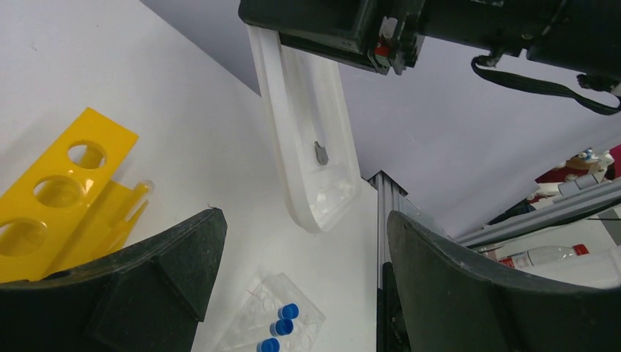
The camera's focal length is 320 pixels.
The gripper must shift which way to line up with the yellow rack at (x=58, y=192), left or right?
left
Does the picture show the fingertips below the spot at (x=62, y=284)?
no
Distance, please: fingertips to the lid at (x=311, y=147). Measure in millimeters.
137 mm
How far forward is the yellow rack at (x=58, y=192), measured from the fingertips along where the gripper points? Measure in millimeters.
34 mm
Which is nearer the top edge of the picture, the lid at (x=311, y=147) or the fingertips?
the lid at (x=311, y=147)
